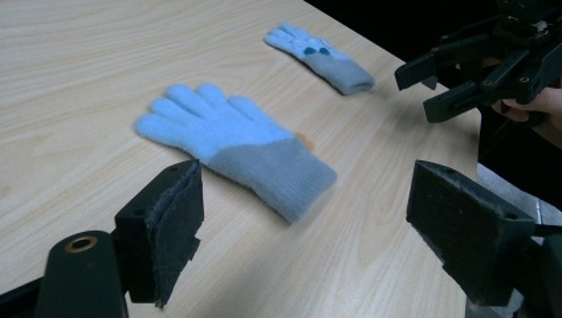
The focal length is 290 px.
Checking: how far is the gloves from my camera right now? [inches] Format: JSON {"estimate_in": 7.3}
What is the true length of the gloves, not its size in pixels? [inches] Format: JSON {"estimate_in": 5.1}
